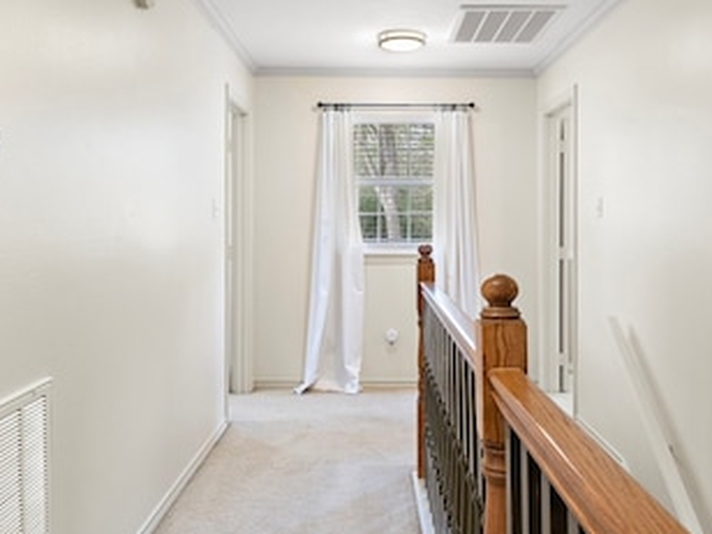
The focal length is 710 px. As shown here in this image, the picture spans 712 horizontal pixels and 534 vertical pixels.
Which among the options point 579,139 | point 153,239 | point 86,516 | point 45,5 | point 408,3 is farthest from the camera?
point 579,139

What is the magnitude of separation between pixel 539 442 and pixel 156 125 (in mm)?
2264

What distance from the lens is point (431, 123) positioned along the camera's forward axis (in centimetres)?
530

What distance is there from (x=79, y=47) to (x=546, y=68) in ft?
12.0

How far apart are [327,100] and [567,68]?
1.72m

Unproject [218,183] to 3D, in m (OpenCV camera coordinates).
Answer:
(-0.76, -0.47, 4.01)

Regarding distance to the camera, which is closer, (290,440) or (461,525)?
(461,525)

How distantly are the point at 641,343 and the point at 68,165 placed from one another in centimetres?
260

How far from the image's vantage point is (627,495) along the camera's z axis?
2.44 ft

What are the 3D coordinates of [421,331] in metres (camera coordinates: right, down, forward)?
(0.29, 0.28, 3.11)

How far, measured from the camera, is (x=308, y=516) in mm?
3035

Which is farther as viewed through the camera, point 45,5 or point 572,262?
point 572,262

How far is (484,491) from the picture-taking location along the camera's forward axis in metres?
1.58

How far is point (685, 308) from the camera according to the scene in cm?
283

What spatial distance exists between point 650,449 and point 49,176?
8.74ft

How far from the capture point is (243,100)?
476 centimetres

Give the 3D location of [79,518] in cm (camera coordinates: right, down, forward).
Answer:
(-80, 73, 215)

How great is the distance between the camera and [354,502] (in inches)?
125

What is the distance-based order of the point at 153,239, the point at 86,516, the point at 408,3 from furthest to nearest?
the point at 408,3
the point at 153,239
the point at 86,516

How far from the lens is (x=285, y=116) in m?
5.19

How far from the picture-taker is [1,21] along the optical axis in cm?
164

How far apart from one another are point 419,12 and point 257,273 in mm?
2352

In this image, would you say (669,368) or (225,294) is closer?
(669,368)
